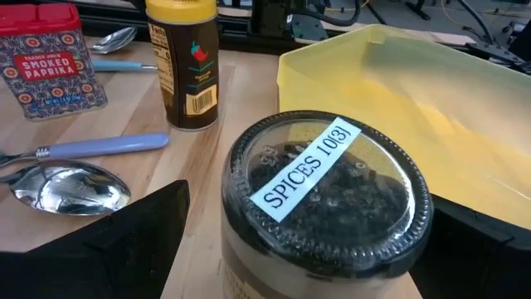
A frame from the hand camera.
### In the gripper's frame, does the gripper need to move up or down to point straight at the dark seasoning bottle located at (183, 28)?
Up.

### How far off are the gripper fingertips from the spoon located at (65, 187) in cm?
15.2 cm.

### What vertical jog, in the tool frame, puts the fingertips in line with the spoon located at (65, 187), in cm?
Down by 2.8 cm.

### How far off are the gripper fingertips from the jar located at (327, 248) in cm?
5.1 cm.

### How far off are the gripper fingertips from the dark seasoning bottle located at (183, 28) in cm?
14.3 cm.

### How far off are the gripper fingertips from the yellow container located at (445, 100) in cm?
29.3 cm.

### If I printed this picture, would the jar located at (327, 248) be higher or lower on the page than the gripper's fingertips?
Lower.

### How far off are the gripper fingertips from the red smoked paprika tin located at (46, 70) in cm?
23.0 cm.

